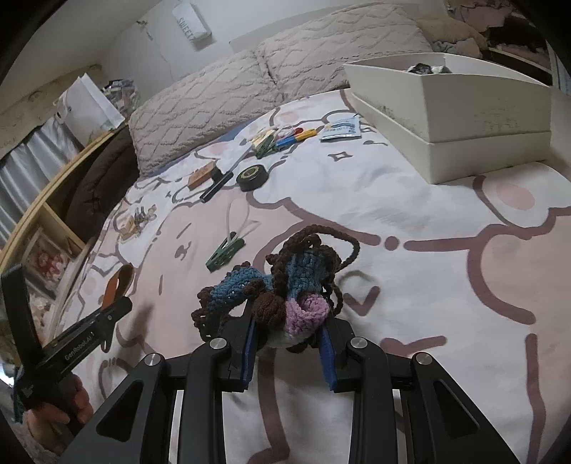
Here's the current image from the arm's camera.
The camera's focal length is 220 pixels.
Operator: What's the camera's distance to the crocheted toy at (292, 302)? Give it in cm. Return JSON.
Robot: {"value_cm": 9.3}
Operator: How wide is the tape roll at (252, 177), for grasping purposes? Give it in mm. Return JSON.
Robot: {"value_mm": 45}
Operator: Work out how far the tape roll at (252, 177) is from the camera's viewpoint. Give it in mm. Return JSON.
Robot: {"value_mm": 305}
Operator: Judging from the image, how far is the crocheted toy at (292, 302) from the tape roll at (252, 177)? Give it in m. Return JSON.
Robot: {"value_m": 0.251}
